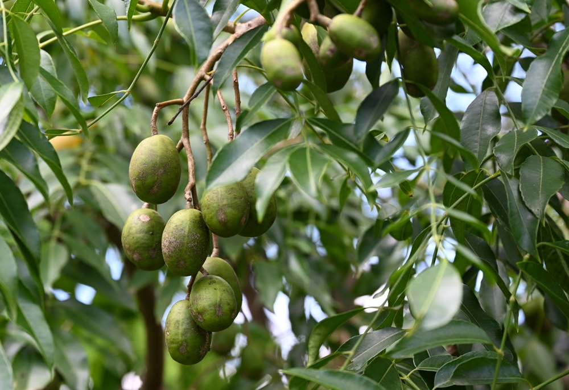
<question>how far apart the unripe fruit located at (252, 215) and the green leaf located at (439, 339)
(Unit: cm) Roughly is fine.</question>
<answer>roughly 22 centimeters</answer>
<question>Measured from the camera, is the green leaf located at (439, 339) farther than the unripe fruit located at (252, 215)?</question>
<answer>no</answer>
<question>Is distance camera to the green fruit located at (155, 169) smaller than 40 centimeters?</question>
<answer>no</answer>
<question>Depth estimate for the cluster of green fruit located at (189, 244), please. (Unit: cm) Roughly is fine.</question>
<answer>Estimated at 86 centimeters.</answer>
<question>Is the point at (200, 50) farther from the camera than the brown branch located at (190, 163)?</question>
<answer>no</answer>
